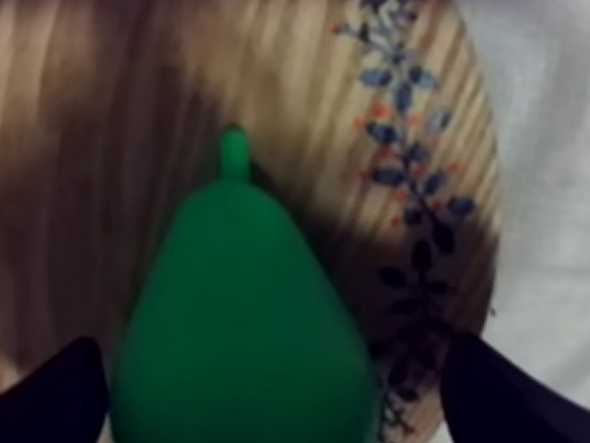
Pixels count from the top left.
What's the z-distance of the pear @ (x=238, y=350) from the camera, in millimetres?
Measured from the camera, the pear @ (x=238, y=350) is 93 millimetres away.
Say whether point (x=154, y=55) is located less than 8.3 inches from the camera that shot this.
Yes.
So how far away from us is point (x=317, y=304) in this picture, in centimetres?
The distance from the camera to point (x=317, y=304) is 10.2 centimetres.
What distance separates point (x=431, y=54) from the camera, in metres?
Point (x=431, y=54) has a depth from the camera of 0.118 metres.
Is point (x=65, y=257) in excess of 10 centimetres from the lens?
Yes.
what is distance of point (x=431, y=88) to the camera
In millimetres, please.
The range from the camera to point (x=431, y=88) is 121 millimetres.
